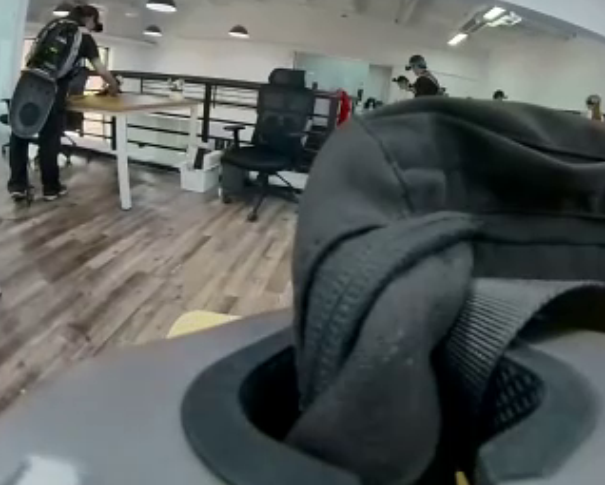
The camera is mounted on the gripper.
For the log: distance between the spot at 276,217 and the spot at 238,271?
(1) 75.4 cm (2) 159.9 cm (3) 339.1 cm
(1) 75.4 cm
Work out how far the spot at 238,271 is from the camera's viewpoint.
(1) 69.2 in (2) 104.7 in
(1) 69.2 in
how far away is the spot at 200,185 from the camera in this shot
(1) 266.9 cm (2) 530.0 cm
(1) 266.9 cm
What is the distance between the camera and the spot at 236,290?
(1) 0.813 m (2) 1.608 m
(2) 1.608 m
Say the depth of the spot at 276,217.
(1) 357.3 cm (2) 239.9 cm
(2) 239.9 cm
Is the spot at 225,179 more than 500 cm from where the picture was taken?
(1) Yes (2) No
(2) No
